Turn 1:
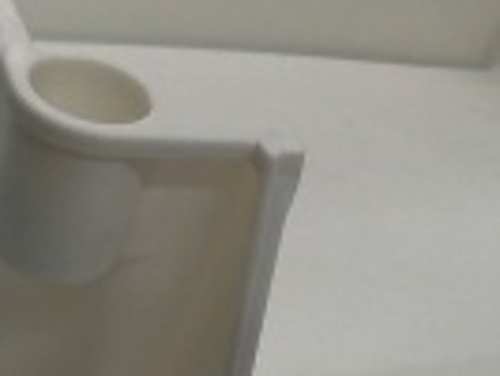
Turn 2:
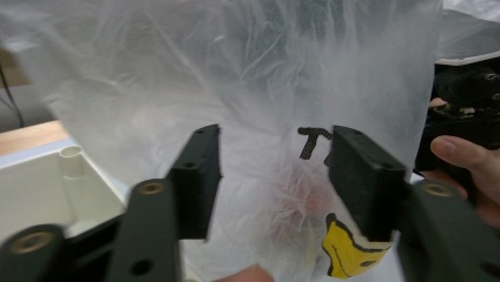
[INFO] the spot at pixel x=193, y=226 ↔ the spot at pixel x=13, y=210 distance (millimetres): 230
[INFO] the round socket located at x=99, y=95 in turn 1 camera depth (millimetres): 104
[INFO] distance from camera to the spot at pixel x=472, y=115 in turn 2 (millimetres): 245
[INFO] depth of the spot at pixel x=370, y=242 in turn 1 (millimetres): 243
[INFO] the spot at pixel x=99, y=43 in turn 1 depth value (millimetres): 287
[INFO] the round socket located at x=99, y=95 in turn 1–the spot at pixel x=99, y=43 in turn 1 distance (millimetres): 190
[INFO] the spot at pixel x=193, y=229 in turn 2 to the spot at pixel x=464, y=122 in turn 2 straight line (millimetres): 280
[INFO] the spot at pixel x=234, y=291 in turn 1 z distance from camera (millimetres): 113
